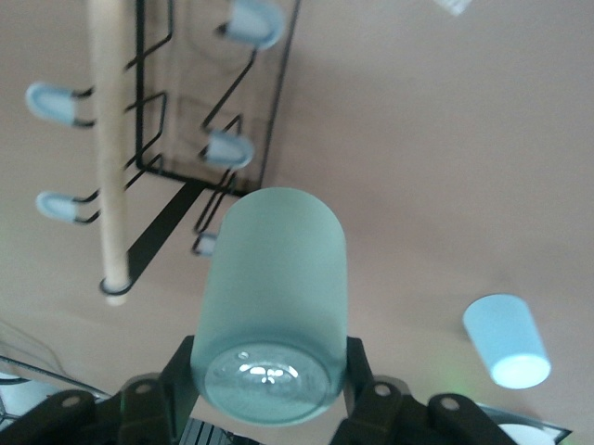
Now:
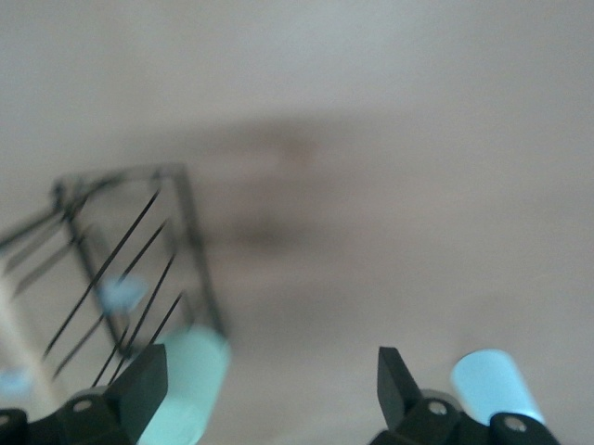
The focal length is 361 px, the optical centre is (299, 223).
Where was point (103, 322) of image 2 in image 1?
[133, 111]
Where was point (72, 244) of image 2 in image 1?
out of view
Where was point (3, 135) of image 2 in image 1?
out of view
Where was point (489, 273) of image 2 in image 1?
[570, 215]
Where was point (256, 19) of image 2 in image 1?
out of view
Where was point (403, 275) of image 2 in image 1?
[487, 183]
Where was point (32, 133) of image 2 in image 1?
out of view
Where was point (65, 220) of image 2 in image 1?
out of view
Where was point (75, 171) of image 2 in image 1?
out of view
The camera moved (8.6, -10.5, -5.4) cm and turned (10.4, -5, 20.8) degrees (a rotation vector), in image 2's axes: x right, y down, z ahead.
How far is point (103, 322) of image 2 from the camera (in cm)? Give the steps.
Same point in image 1: (133, 111)
Lens distortion: small
Without the rotation = (133, 111) rotated by (-10.4, 5, -20.8) degrees = (157, 237)
Parallax in y = 237 - 322 = -85 px
Pixels from centre = 237 - 223 = 14 px
Depth = (focal length * move down - pixels from centre * move ahead) / parallax = (361 * (-10.5) - 14 * (-5.4)) / (-85) = (-3790.5 - (-75.6)) / (-85) = -3714.9 / (-85) = 43.7 cm
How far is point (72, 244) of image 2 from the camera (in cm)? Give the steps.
Same point in image 1: out of view, so can't triangulate
Depth: about 38.6 cm
